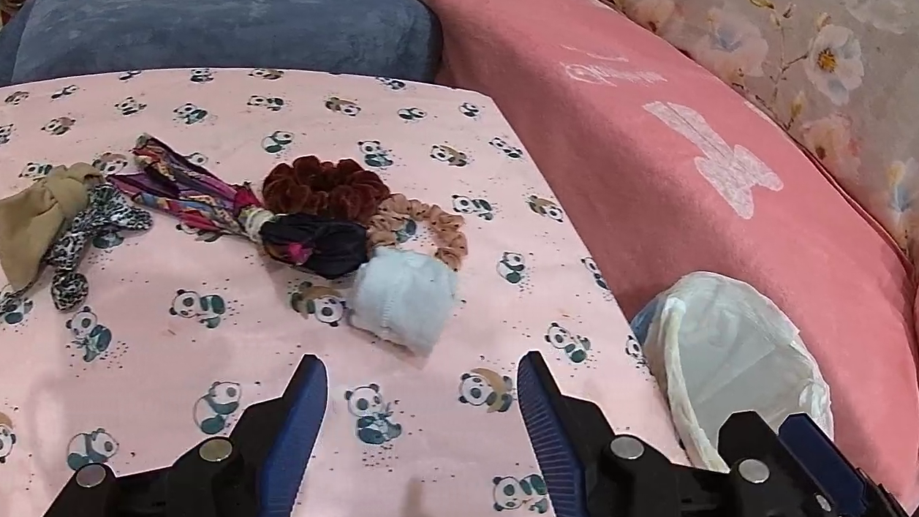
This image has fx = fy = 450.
1. Which side of centre, left or right, is the only one the part of the blue cushion at (x=214, y=18) is absent from?
Right.
2. To slide the blue cushion at (x=214, y=18) away from the centre of the photo, which side of it should you push on, right or left?
Right.
